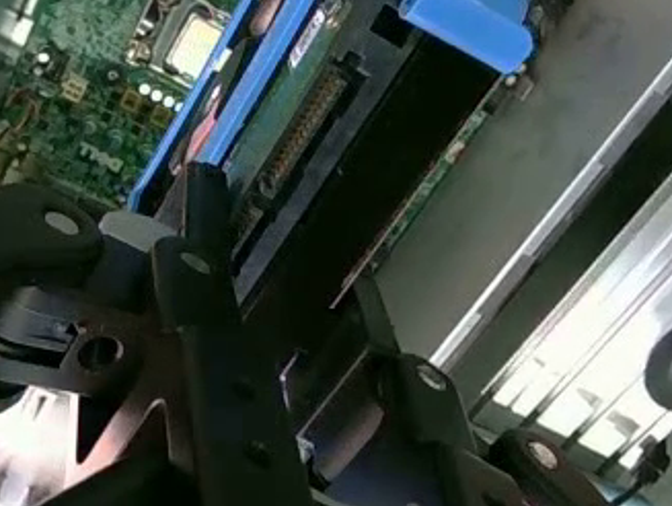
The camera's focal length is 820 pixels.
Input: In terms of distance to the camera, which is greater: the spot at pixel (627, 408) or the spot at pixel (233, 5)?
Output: The spot at pixel (627, 408) is the farther one.
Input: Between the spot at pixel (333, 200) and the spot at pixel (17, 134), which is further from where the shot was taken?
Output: The spot at pixel (17, 134).
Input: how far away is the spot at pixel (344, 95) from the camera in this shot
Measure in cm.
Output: Roughly 13.5 cm from the viewpoint.
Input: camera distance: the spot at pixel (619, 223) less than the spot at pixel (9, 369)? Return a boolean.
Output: False
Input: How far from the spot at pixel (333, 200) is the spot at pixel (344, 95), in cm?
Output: Straight line: 1.7 cm.
